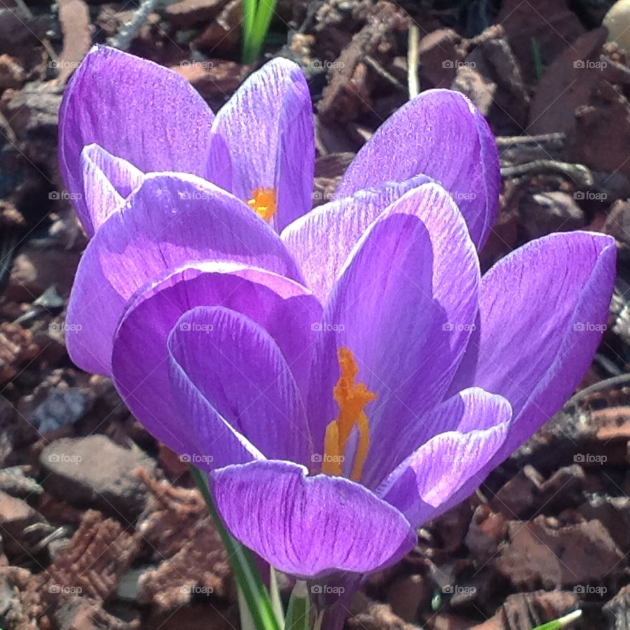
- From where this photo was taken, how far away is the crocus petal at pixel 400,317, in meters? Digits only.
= 0.191
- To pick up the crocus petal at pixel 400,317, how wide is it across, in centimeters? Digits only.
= 1.9
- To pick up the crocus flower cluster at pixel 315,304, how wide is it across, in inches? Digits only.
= 2.9
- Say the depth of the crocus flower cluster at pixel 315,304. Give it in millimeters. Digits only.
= 186
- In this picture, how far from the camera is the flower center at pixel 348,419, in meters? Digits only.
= 0.192
